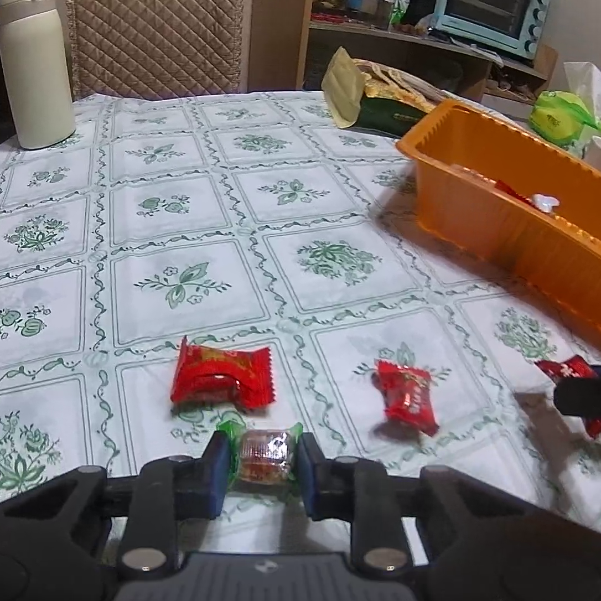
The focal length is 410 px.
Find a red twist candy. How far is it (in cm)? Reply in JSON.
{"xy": [407, 400], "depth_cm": 17.8}
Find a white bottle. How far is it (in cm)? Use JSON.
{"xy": [36, 74], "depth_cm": 29.5}
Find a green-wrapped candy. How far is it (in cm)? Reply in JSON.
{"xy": [267, 459], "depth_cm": 14.1}
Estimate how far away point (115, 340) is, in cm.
20.8
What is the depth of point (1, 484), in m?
0.154
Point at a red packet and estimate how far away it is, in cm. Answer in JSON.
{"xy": [222, 373], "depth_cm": 18.0}
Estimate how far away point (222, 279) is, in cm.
24.1
